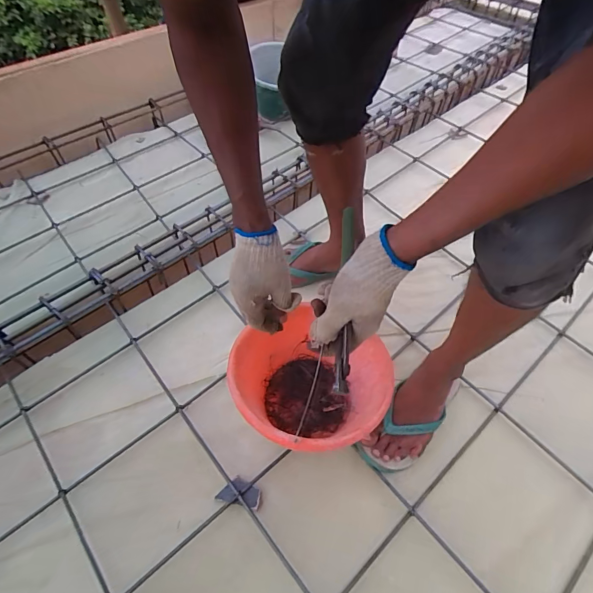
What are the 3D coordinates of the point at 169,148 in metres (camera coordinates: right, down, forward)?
(-0.423, -0.491, 1.269)

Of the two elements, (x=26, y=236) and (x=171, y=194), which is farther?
(x=171, y=194)

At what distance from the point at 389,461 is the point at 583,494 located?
33.1 cm

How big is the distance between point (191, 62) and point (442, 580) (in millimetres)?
775

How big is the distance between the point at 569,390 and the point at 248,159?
76.8cm

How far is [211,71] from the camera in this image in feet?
1.367

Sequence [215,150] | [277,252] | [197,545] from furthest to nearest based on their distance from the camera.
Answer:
[197,545] → [277,252] → [215,150]

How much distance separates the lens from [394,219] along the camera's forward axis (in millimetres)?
1091

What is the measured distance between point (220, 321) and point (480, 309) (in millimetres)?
507

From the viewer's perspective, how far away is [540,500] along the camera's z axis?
2.229 ft

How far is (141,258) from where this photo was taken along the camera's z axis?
918mm

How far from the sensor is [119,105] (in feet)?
4.403

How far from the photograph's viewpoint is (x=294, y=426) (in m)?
0.697

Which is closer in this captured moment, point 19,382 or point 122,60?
point 19,382

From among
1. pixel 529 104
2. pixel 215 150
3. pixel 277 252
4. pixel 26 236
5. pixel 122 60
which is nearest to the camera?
pixel 529 104

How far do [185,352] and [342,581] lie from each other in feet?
1.541

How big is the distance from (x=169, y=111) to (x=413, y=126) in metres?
0.855

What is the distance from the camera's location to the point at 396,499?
66.8 centimetres

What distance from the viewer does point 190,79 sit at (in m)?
0.428

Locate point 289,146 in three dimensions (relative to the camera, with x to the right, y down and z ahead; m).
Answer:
(-0.023, -0.472, 1.213)

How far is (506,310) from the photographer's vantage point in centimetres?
53.7

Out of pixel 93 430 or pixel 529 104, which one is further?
pixel 93 430

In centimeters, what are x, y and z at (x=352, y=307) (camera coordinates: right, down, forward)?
(5.9, 1.2, 41.7)
